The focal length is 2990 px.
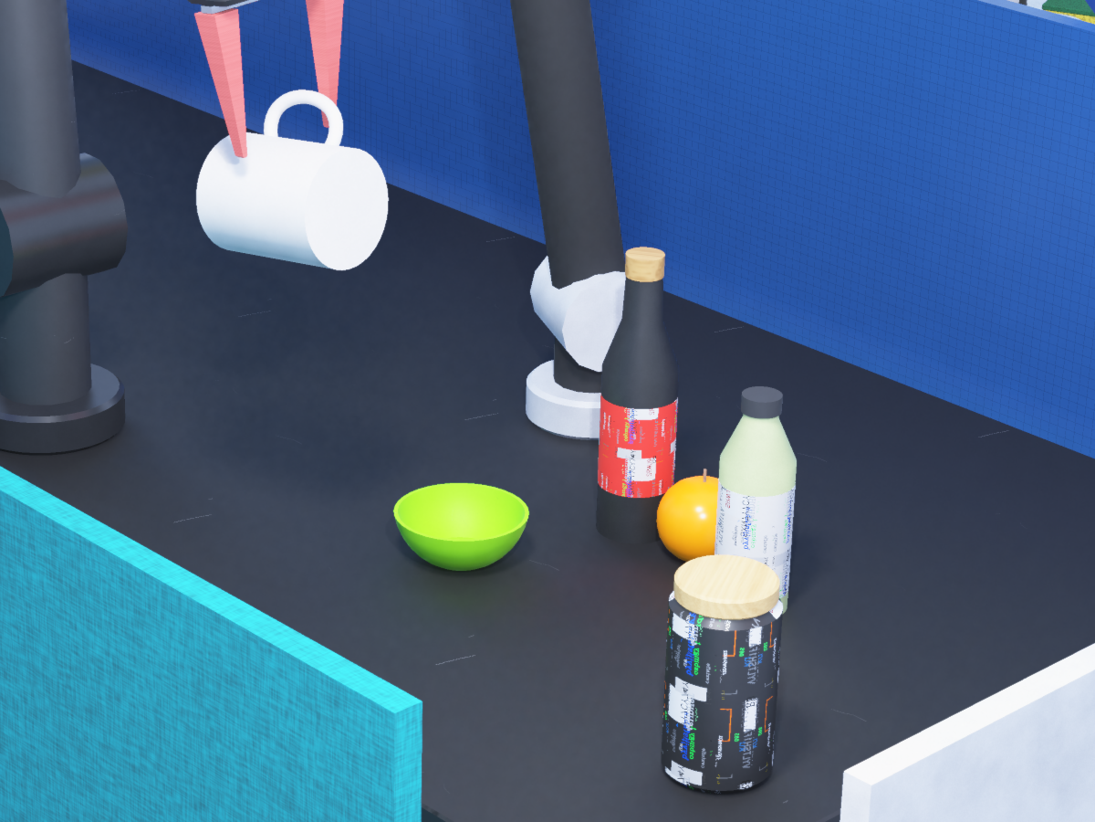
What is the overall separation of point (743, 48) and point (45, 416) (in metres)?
0.745

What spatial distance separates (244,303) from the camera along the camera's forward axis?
278.8 cm

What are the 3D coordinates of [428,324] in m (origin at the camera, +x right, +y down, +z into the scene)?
(-0.110, -0.079, 2.752)

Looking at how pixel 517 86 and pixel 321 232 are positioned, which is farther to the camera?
pixel 517 86

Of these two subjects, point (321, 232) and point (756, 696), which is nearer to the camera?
point (756, 696)

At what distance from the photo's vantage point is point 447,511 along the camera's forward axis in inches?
92.15

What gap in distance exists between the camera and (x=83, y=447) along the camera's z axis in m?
2.472

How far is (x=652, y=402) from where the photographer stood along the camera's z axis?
2.296 metres

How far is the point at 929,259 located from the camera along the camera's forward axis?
8.702 feet

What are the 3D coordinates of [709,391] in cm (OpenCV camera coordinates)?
(14.2, -1.7, 262.6)

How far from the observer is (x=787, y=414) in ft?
8.480

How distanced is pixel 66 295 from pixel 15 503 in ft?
1.973

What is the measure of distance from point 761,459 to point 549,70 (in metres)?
0.411

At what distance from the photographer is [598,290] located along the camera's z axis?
2474 mm

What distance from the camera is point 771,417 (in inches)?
85.71

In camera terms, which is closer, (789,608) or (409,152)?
(789,608)

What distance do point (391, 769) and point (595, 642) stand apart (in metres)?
0.562
